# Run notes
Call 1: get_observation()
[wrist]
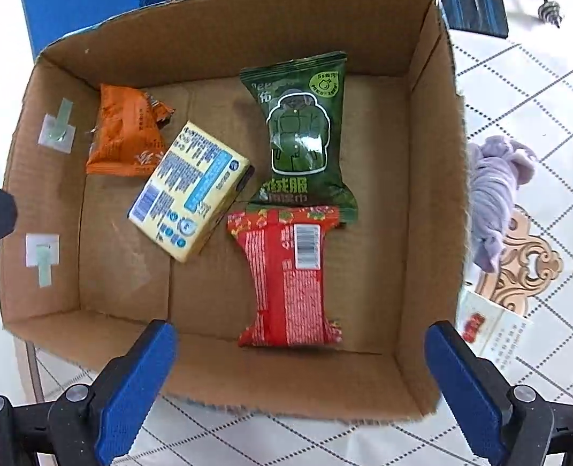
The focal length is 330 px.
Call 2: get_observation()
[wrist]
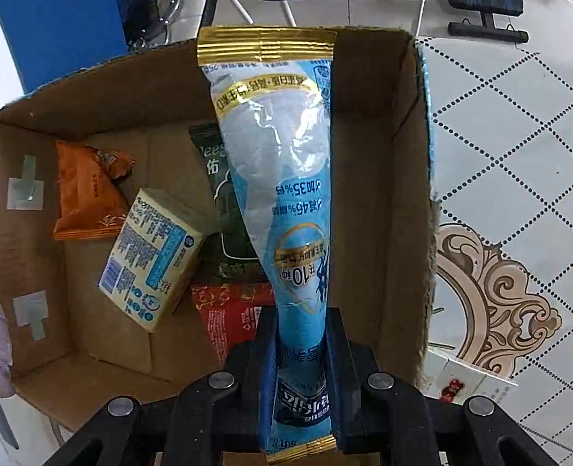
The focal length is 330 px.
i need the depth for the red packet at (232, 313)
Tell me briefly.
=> Somewhere near 22.0 cm.
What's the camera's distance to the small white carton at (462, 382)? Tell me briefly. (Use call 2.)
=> Approximately 22.0 cm.
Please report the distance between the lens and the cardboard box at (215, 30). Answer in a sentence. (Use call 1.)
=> It's 21.3 cm away.
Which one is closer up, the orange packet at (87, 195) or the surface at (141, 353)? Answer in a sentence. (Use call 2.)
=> The orange packet at (87, 195) is closer to the camera.
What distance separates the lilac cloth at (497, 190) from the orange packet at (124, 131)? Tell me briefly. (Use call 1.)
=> About 30.2 cm.
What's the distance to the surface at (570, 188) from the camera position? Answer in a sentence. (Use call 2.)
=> It's roughly 19.8 cm from the lens.
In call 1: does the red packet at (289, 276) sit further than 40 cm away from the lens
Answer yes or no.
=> No
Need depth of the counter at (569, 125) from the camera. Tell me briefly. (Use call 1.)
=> Around 23.6 cm.
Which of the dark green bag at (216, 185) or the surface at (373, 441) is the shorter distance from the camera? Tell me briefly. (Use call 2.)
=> The surface at (373, 441), by the look of it.
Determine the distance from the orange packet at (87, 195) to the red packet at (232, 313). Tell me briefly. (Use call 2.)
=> Around 14.8 cm, point to point.
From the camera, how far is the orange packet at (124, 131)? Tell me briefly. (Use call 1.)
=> Around 24.3 cm.
